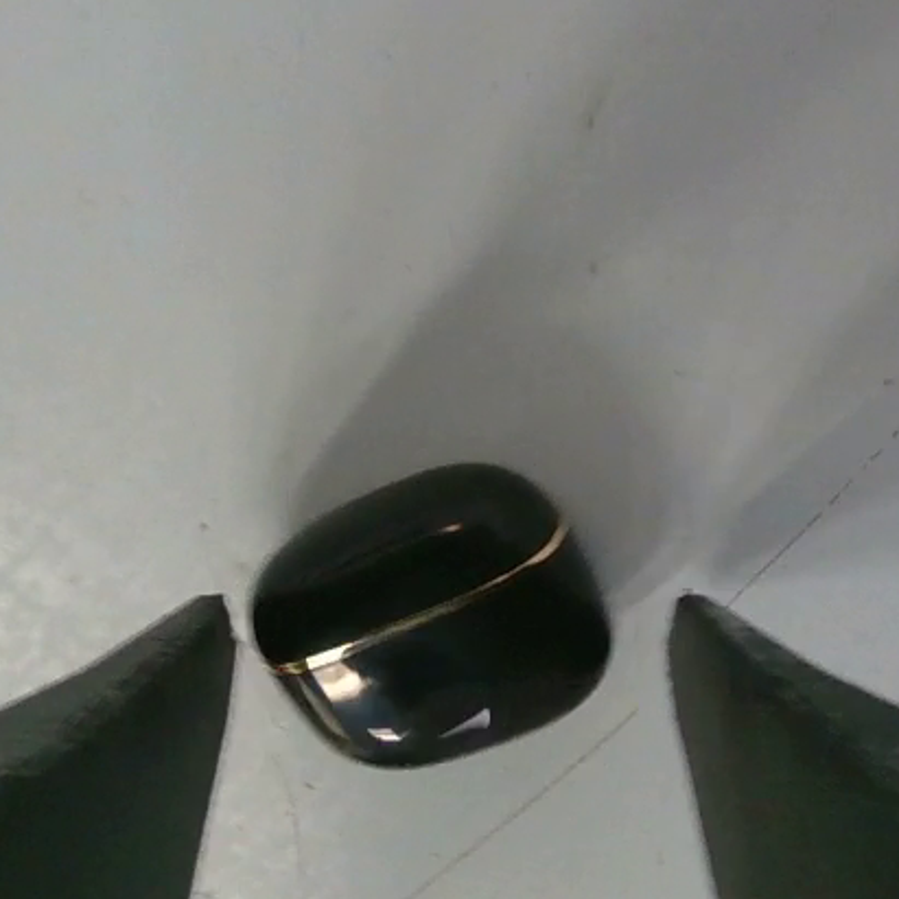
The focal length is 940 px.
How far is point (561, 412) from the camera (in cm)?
14.5
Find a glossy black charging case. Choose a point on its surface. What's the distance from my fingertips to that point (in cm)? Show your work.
Where the fingertips would meet: at (450, 613), depth ~ 14.9 cm
Glossy black charging case: at (429, 611), depth ~ 13.0 cm
Ahead = object depth - fingertip depth = 13.0 - 14.9 = -1.9 cm
Right of the fingertips ~ -0.3 cm
Down from the fingertips ~ -0.2 cm
Straight-line distance = sqrt(ahead**2 + right**2 + down**2) = sqrt((-1.9)**2 + (-0.3)**2 + (-0.2)**2) = 1.9 cm
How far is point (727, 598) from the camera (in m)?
0.16
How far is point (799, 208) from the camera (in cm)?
12.9
